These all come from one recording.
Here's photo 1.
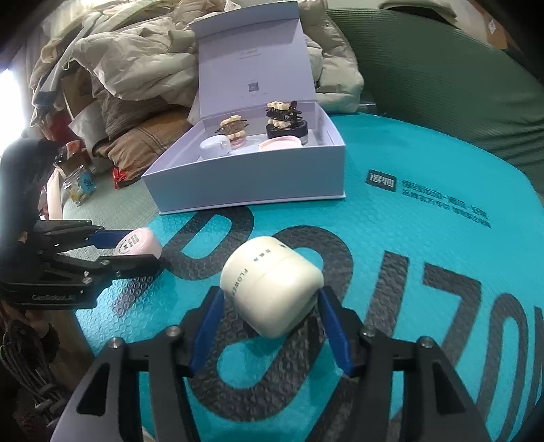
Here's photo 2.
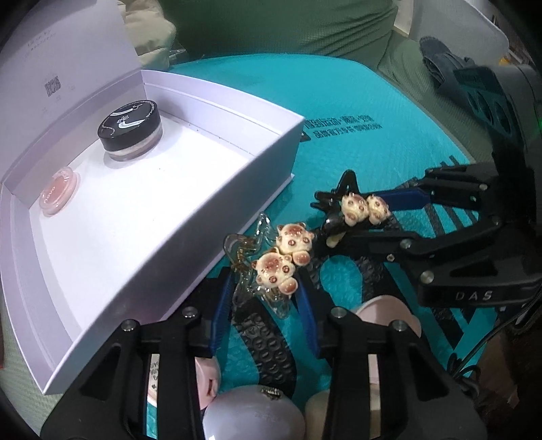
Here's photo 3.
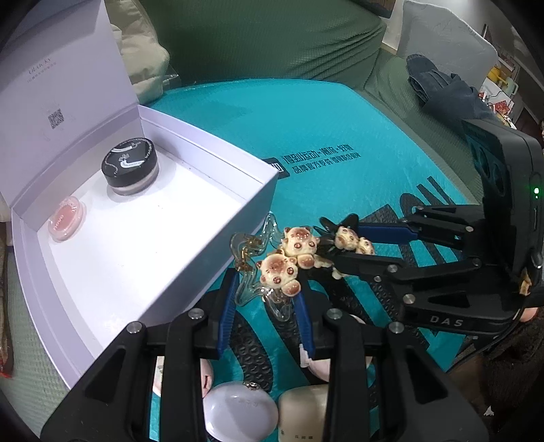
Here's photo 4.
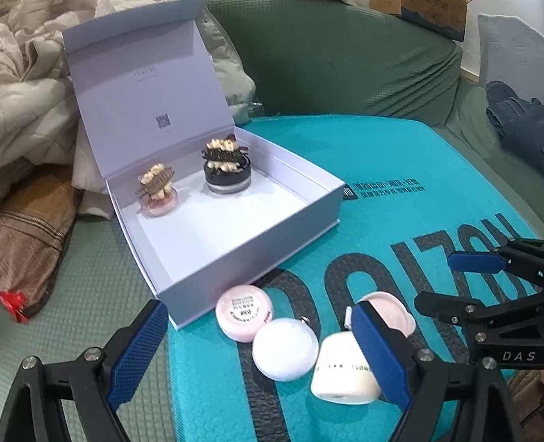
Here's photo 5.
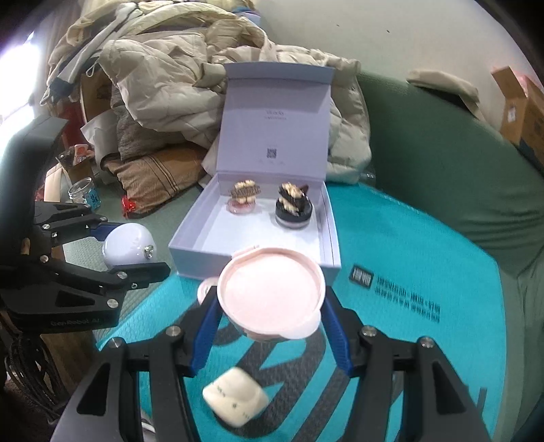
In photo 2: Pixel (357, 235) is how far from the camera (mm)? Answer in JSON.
{"value_mm": 122}
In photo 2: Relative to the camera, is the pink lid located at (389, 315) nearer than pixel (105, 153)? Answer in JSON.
{"value": true}
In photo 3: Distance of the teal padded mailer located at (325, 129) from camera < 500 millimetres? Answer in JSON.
{"value": true}
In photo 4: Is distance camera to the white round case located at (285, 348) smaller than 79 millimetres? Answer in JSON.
{"value": false}
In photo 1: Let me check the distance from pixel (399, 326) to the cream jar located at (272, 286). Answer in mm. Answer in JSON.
{"value_mm": 100}
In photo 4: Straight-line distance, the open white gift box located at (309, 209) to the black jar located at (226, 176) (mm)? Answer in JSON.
{"value_mm": 132}
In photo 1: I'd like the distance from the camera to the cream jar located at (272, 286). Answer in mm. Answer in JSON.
{"value_mm": 102}
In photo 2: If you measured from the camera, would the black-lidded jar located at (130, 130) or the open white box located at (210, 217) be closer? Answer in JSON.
{"value": "open white box"}
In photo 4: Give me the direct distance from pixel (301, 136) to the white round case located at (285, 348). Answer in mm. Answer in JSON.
{"value_mm": 421}
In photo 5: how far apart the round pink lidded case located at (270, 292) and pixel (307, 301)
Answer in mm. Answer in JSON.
{"value_mm": 20}
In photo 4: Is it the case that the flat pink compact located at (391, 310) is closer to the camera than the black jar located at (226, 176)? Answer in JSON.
{"value": true}
